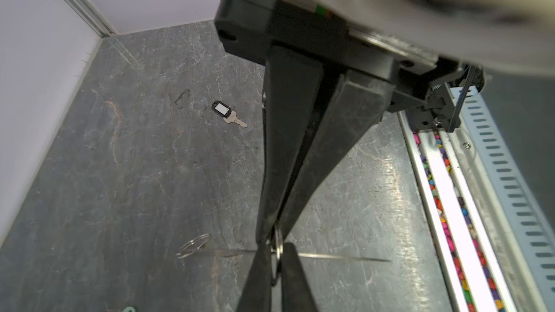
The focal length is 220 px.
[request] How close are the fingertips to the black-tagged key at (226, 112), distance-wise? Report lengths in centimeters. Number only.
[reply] 36.6
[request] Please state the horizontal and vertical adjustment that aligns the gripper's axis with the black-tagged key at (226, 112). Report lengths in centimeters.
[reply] 8.8 left, then 8.0 down
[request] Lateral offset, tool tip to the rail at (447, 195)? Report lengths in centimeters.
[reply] 25.0 right
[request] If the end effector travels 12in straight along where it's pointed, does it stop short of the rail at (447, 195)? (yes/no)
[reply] No
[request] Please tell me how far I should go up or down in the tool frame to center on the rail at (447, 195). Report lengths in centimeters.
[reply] 13.1 down
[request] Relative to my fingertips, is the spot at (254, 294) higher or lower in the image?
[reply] Lower
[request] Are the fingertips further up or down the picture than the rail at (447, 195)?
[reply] Down
